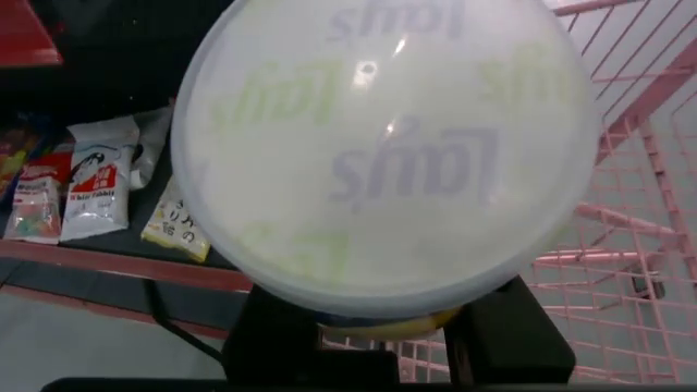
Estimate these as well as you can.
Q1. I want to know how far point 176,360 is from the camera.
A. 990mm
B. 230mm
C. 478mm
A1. A

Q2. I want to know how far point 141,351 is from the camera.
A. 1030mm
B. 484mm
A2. A

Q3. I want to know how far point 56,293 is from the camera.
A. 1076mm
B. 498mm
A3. A

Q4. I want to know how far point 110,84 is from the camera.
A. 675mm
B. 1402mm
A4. A

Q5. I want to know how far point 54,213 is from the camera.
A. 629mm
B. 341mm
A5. A

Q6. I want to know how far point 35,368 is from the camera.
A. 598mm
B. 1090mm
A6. B

